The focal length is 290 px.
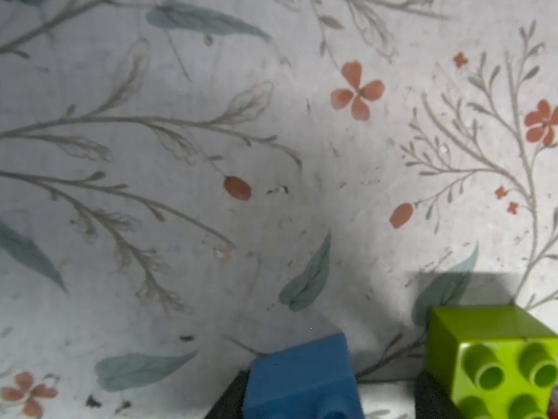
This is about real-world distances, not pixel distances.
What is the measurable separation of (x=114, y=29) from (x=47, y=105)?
2.5cm

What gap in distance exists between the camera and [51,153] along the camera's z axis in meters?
0.090

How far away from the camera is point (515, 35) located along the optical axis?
0.239 ft

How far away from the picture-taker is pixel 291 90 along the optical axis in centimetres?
8.1

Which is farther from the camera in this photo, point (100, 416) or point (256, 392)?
point (100, 416)

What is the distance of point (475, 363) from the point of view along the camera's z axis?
0.227 ft

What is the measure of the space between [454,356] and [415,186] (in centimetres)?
4.7

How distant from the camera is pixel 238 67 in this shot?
3.21 inches

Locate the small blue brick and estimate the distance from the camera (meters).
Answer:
(303, 409), 0.076 meters

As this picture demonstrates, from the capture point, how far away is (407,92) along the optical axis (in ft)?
0.257

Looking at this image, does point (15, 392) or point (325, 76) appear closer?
point (325, 76)

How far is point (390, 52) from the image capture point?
77 millimetres

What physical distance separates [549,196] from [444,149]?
0.039m

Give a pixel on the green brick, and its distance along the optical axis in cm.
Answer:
(496,368), 7.0 cm

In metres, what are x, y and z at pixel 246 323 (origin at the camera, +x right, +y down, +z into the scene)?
(-0.010, 0.034, 0.095)

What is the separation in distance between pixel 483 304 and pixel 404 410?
4.6cm

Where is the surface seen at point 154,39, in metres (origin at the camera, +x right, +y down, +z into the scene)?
(-0.030, -0.040, 0.082)

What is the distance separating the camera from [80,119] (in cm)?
8.8
